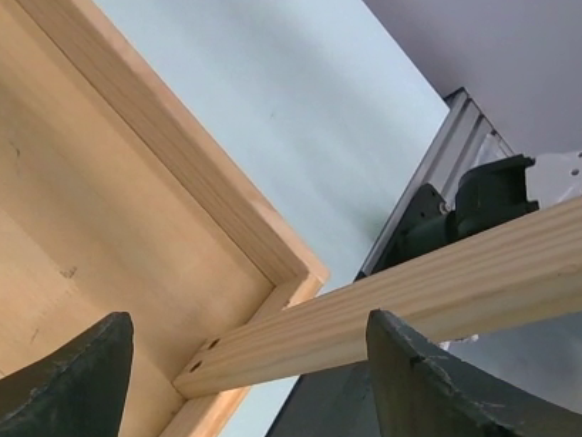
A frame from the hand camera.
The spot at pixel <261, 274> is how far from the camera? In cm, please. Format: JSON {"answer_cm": 46.5}
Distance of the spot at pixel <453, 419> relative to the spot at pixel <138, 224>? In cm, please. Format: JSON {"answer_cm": 35.6}
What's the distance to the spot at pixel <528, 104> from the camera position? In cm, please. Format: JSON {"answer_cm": 76.8}
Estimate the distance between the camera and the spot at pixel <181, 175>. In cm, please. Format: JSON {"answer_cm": 44.2}
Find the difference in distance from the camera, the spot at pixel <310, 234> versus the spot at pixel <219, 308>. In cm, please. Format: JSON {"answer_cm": 9.7}
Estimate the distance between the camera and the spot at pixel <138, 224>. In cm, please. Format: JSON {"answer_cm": 41.2}
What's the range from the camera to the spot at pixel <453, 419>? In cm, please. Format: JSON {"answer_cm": 8.6}
